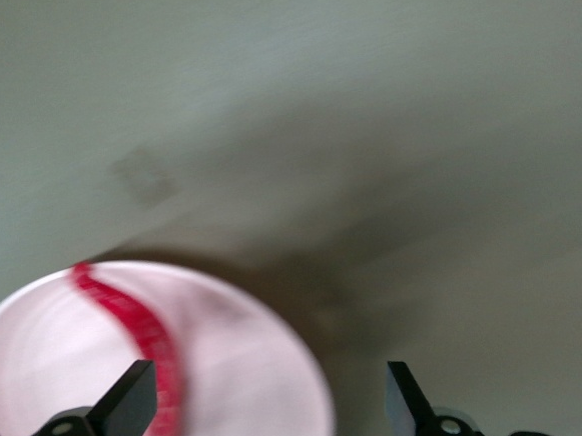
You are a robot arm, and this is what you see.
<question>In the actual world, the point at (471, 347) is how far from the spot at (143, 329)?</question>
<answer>roughly 7.1 inches</answer>
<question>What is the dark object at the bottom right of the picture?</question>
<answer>It is a black gripper finger.</answer>
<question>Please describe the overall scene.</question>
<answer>The view looks down on a plain greyish surface, with a pale round dish at the lower left and a long, curved red item lying across it. Two black gripper fingers reach in from the bottom edge. The image is rather blurred, and soft shadows fall across the surface.</answer>
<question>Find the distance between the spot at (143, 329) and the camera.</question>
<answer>8.0 inches from the camera.</answer>
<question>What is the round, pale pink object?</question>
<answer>A plate or shallow dish</answer>
